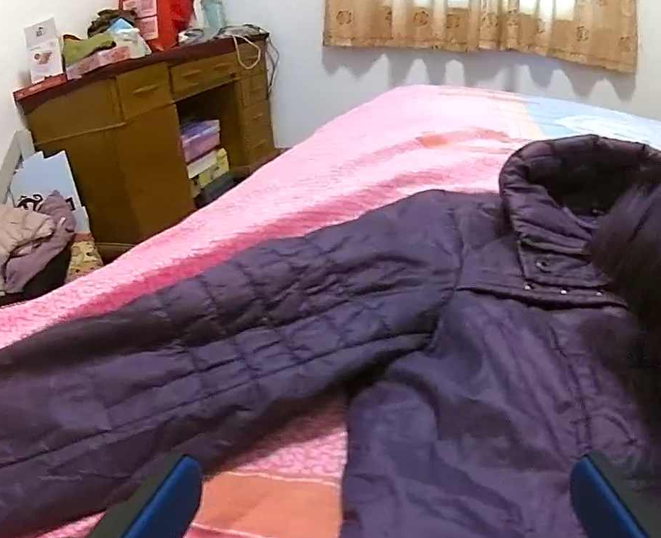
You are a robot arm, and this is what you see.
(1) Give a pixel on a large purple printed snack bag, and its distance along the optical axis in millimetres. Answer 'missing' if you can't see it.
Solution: missing
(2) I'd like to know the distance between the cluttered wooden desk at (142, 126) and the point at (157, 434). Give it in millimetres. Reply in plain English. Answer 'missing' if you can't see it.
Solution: Just about 1439 millimeters.
